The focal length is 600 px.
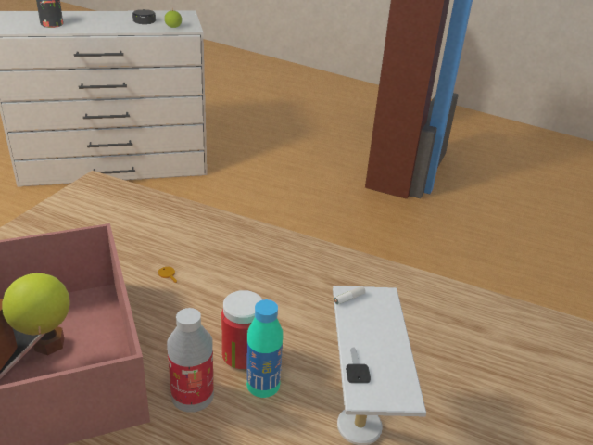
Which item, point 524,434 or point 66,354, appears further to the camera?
point 66,354

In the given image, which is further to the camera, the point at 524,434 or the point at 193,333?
the point at 524,434

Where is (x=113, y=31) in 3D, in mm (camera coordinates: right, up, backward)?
(-658, 685, -2175)

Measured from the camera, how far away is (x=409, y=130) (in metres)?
2.337

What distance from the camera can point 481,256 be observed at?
7.173ft

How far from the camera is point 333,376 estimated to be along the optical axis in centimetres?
87.3

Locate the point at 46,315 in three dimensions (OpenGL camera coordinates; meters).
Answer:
(-0.319, -0.119, -0.773)

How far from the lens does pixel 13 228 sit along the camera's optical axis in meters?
1.131

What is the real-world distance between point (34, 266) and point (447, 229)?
5.570 feet

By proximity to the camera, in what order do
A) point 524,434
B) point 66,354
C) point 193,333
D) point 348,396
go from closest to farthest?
point 348,396
point 193,333
point 524,434
point 66,354

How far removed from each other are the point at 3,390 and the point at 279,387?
0.351 metres

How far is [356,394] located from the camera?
0.647 metres

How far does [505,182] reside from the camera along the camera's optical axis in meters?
2.667

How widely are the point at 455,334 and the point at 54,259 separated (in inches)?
25.29

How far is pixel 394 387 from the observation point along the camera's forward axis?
65.8cm

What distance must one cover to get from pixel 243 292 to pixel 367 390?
0.876 ft

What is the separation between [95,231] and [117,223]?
0.726ft

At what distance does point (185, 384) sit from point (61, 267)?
1.057 ft

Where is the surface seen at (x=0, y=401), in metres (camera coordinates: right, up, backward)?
(-0.333, -0.202, -0.681)

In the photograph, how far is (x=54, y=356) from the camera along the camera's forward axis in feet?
2.855

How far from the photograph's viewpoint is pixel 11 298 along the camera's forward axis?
76.6 centimetres

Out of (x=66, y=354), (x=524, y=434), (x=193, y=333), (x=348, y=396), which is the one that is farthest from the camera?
(x=66, y=354)
